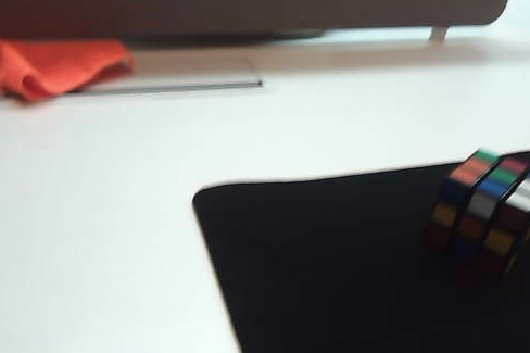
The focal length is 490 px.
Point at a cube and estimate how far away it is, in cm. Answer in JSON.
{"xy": [495, 198], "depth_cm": 30.6}
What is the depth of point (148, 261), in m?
0.329
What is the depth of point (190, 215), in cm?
37.1
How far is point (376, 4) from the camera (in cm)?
68.5
